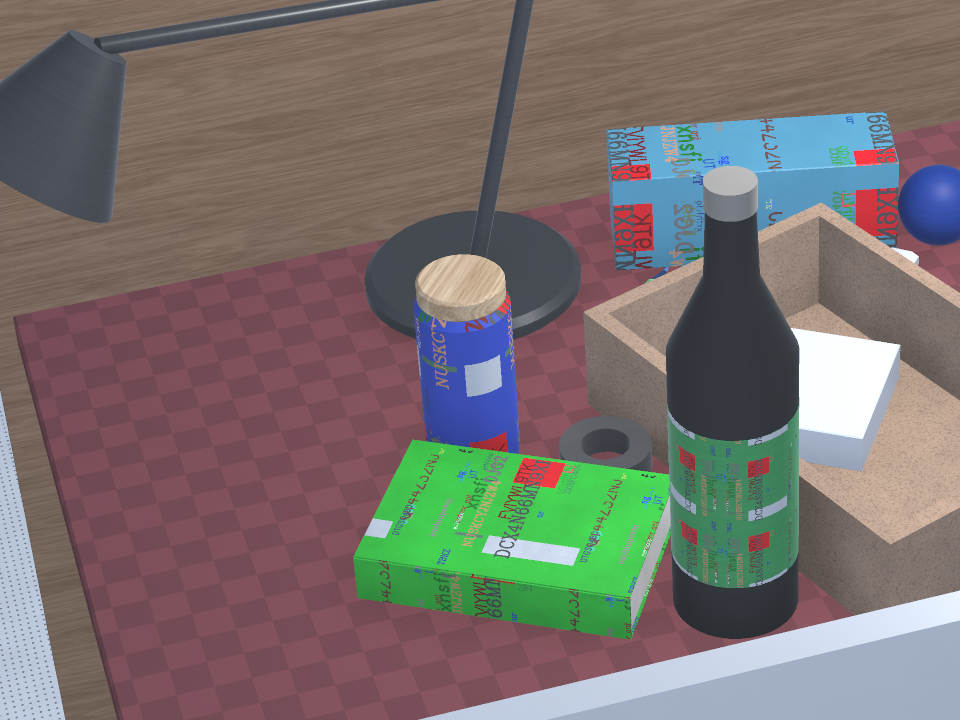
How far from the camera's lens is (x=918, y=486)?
1.854 meters

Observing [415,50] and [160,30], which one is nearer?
[160,30]

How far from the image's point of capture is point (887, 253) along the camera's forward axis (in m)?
1.937

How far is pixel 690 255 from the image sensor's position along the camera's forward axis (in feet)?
6.773

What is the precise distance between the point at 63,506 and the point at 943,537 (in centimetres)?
56.8

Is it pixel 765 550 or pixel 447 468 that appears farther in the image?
pixel 447 468

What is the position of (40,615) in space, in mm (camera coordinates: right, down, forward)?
(-459, 267, 3069)

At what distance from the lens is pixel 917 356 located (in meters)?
1.944

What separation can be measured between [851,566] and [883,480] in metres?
0.129

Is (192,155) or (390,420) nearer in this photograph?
(390,420)

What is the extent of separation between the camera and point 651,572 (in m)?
1.802

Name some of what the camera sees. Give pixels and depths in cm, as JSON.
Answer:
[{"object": "book", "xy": [517, 539], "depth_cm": 178.9}, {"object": "jar", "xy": [466, 354], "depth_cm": 182.7}]

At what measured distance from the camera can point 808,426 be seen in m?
1.865

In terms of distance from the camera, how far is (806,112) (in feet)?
8.226

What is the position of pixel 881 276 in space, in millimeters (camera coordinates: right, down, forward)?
(265, -55, 1943)

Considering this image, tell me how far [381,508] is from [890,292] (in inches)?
14.91

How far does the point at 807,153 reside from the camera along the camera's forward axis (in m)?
2.039

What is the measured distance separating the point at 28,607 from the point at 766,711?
178.8cm
